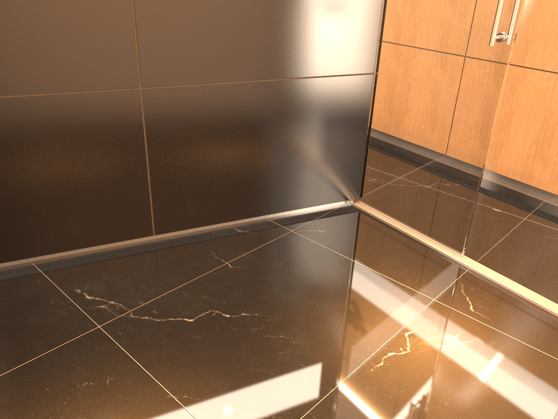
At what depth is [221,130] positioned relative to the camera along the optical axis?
2821 mm

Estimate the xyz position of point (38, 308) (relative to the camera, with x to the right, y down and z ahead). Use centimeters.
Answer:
(-117, 48, 236)

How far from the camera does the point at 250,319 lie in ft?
7.69

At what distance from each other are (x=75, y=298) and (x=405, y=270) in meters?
1.78

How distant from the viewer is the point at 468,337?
228cm

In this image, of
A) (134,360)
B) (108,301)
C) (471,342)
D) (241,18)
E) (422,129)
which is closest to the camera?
(134,360)

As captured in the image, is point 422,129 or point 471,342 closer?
point 471,342

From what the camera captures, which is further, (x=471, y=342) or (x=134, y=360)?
(x=471, y=342)

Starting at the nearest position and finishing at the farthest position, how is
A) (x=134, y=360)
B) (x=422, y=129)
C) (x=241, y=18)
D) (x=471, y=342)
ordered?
(x=134, y=360)
(x=471, y=342)
(x=241, y=18)
(x=422, y=129)

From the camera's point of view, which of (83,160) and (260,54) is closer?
(83,160)

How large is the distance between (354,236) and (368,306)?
0.71 m

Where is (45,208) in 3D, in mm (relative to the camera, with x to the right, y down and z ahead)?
(-1232, -7, 2578)

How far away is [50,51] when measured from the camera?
228cm

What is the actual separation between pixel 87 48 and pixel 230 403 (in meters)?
1.75

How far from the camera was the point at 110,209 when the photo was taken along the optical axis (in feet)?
8.97

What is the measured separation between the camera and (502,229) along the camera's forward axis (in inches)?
129

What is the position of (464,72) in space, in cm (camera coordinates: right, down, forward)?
(98, -73, 259)

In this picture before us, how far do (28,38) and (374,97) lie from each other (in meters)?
1.99

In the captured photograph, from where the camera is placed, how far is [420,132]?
2.91 meters

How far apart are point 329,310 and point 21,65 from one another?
6.12 ft

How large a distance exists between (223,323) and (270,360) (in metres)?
0.32

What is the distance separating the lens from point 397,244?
3037 millimetres

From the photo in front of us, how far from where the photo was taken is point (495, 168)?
3897mm
